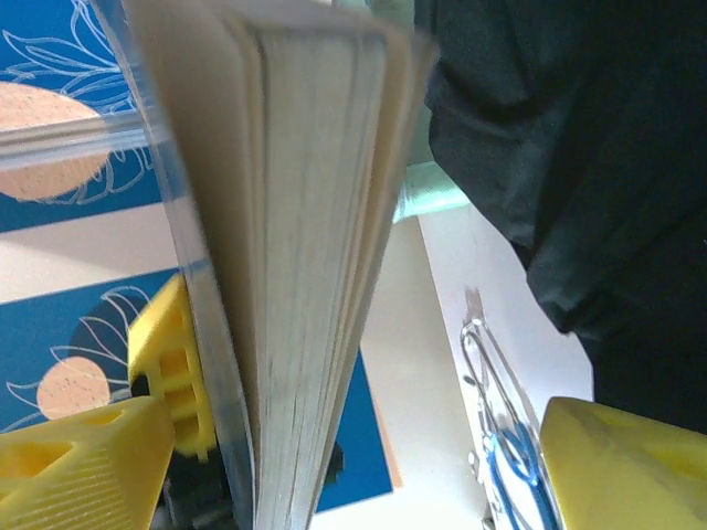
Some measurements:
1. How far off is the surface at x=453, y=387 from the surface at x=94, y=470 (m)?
It comes to 0.658 m.
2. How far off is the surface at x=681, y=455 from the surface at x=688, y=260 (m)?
It comes to 0.137 m.
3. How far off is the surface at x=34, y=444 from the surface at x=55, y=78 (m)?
It comes to 0.655 m.
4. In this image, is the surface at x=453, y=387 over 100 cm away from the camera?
No
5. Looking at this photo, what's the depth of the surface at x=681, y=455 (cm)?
The camera is 7.1 cm from the surface at x=681, y=455.
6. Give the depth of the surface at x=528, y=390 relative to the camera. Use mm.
I'd say 429 mm.
